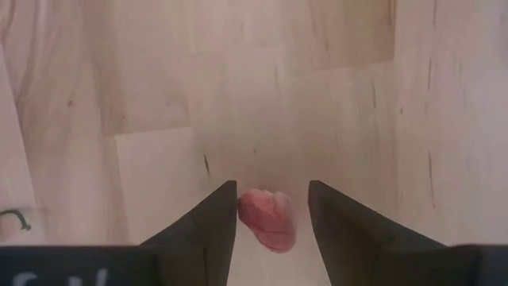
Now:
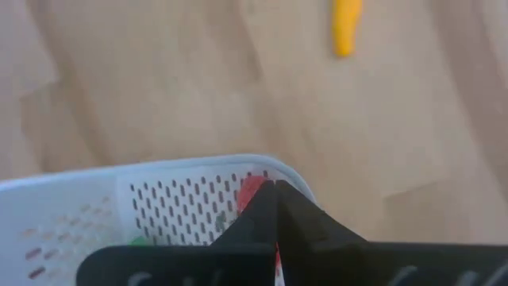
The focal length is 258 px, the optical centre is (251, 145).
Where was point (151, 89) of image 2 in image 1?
[212, 26]
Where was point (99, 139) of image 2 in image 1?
[112, 80]
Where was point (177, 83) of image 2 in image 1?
[256, 28]
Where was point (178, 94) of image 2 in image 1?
[251, 47]
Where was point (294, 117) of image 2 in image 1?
[419, 132]
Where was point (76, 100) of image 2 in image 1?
[91, 12]
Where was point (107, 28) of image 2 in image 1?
out of view
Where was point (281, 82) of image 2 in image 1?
[417, 73]
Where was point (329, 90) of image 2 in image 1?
[486, 105]
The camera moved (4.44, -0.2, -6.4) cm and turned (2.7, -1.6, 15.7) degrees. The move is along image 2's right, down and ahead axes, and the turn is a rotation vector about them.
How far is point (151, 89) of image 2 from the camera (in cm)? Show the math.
Match in image 1: (212, 26)
Lens distortion: small
Corrected for the turn = (212, 26) rotated by (-2.7, 1.6, -15.7) degrees = (192, 54)
Parallax in x = 192 - 151 = 41 px
Pixels from centre = 192 - 251 = -59 px
Depth = (focal length × move right - pixels from centre × move ahead) / parallax = (258 × 4.44 - (-59) × (-6.4)) / 41 = (1145.52 - 377.6) / 41 = 767.92 / 41 = 18.7 cm
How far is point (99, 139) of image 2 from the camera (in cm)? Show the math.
Match in image 1: (112, 80)
Lens distortion: small
Corrected for the turn = (112, 80) rotated by (-2.7, 1.6, -15.7) degrees = (112, 132)
Parallax in x = 112 - 99 = 13 px
Pixels from centre = 112 - 251 = -139 px
Depth = (focal length × move right - pixels from centre × move ahead) / parallax = (258 × 4.44 - (-139) × (-6.4)) / 13 = (1145.52 - 889.6) / 13 = 255.92 / 13 = 19.7 cm
